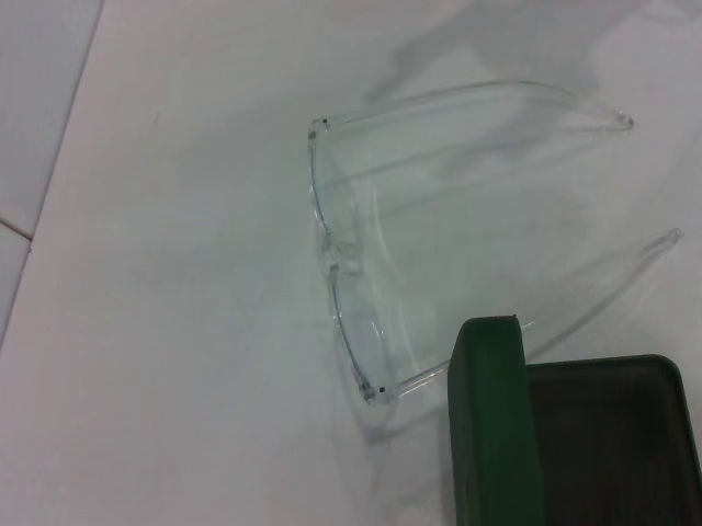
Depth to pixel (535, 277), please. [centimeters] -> 30
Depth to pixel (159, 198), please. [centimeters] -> 41
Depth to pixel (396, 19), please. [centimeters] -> 40
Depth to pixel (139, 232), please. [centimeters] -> 40
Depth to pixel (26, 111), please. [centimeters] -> 44
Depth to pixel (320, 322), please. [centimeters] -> 33
